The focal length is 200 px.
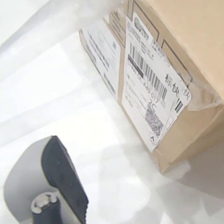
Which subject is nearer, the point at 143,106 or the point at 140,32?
the point at 140,32

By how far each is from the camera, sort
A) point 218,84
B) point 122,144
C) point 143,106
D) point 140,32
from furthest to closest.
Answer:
point 122,144 > point 143,106 > point 140,32 > point 218,84

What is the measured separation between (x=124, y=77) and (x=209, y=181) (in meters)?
0.179

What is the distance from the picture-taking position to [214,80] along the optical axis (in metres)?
0.112

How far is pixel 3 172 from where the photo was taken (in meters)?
0.244

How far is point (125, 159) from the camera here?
259mm

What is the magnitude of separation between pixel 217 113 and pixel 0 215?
239mm

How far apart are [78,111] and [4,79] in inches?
4.15

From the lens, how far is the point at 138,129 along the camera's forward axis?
26.2cm

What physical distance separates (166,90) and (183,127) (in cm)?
3.4

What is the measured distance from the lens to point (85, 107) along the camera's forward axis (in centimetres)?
29.2

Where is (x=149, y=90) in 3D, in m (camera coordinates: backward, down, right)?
(-0.191, -0.021, 0.035)

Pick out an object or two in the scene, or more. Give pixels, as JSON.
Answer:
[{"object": "clear tape strip", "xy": [14, 46]}]

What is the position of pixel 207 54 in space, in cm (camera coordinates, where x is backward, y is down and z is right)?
(-12.1, -3.7, 5.9)

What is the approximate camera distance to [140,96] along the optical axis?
21.5cm

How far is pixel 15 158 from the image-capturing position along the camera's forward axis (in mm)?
252

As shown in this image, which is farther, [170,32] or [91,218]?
[91,218]

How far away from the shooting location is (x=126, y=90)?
24.5cm
